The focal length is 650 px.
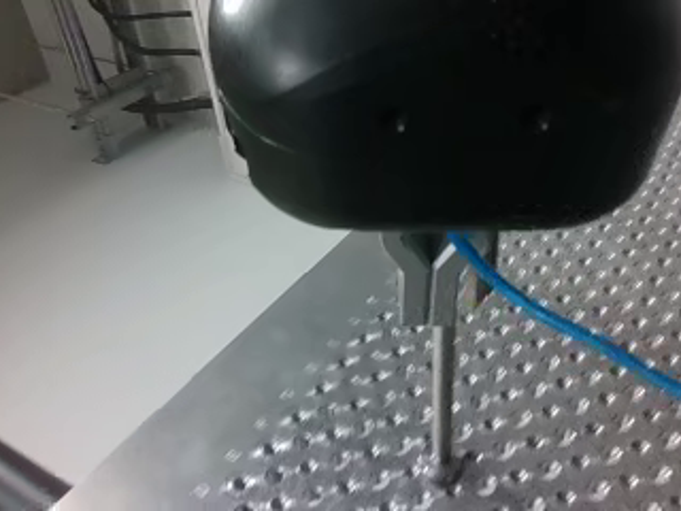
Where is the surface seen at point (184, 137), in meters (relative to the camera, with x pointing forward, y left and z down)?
(2.123, 0.501, -0.379)

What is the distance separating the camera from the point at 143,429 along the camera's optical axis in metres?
0.31

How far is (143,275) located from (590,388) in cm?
138.9

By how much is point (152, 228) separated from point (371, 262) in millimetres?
1413

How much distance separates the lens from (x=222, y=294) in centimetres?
148.6

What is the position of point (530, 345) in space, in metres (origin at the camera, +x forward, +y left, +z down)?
(0.333, -0.100, 0.047)

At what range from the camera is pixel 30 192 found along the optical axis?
1.91m

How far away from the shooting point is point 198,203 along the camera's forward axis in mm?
1794

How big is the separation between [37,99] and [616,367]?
2539 mm

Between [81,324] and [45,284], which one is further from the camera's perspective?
[45,284]

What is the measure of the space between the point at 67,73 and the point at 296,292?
2433 mm

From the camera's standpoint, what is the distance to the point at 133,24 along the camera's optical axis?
1986 mm

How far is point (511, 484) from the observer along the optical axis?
26.7 centimetres

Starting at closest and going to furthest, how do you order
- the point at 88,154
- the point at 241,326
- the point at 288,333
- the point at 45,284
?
1. the point at 288,333
2. the point at 241,326
3. the point at 45,284
4. the point at 88,154

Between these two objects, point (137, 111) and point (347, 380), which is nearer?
point (347, 380)

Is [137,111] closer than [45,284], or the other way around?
[45,284]

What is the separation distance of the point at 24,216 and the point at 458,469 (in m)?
1.79

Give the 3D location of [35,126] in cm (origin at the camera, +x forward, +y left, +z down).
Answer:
(226.0, 102.6, -43.3)

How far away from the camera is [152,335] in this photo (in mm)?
1405

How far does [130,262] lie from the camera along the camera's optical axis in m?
1.61

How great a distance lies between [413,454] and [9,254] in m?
1.64

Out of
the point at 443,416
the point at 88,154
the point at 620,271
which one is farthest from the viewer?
the point at 88,154

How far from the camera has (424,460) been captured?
0.917 feet
